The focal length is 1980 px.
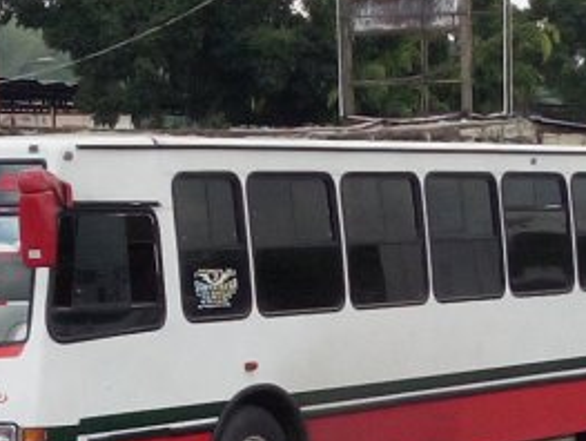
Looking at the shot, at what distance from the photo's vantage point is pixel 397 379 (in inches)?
569

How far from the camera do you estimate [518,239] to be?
52.2ft

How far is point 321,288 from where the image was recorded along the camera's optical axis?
45.5 feet

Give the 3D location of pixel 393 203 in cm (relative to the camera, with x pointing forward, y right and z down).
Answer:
(1465, 74, -12)

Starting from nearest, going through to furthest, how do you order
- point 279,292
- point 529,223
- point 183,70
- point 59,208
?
point 59,208
point 279,292
point 529,223
point 183,70

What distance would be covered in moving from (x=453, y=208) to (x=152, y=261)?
11.7 ft

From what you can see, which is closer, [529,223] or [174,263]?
[174,263]

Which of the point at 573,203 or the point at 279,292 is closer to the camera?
the point at 279,292

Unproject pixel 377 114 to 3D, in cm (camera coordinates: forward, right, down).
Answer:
(3679, 157, -196)

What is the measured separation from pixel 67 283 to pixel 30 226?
32.3 inches

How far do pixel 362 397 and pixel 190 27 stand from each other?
70.1 ft

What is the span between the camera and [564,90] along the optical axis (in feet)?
175

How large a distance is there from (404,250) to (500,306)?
1.25 metres

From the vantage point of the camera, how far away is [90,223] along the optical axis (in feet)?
39.3

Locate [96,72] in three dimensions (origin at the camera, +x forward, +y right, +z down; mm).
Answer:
(35134, -3485, -2630)

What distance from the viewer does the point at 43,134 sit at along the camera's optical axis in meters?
12.8

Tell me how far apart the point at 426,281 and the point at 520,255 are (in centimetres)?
133

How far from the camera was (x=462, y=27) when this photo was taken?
32.6 m

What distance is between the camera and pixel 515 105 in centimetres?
3974

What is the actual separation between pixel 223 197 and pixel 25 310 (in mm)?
1918

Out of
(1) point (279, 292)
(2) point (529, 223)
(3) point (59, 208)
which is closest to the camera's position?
(3) point (59, 208)

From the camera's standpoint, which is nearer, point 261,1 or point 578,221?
point 578,221

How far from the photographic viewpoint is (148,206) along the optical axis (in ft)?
40.6
